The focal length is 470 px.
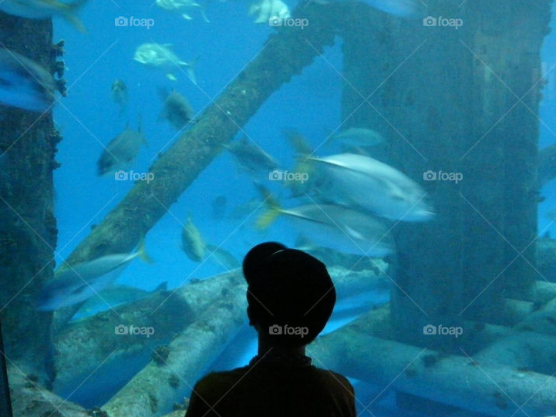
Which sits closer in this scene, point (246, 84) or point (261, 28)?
point (246, 84)

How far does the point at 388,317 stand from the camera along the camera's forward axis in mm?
5143

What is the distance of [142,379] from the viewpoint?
12.7 ft

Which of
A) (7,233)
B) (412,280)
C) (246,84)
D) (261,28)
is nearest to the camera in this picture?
(7,233)

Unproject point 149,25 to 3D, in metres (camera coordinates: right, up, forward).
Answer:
(-1.21, 1.73, 4.46)

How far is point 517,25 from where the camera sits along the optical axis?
17.1 ft

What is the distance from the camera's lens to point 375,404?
14.8ft

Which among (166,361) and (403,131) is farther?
(403,131)

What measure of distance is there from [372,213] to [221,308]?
248 cm

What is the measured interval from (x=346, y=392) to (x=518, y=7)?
17.8 ft

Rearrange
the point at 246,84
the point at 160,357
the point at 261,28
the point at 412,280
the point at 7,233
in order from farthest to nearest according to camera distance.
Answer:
the point at 261,28 → the point at 246,84 → the point at 412,280 → the point at 160,357 → the point at 7,233

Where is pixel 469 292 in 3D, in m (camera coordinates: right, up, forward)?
(2.04, -0.90, 5.00)

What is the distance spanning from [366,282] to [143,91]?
52463 mm

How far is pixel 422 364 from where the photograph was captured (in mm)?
4234

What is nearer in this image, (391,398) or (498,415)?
(498,415)

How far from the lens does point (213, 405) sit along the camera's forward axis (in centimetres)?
115

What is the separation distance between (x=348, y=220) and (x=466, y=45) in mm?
2636

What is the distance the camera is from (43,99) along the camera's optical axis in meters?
3.16

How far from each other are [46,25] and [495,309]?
17.1 feet

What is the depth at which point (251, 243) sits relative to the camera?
12.5 metres

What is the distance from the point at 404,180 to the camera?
3274 mm

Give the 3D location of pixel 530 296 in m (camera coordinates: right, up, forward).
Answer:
(3.05, -1.06, 5.64)

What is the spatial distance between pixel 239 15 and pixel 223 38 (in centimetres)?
902
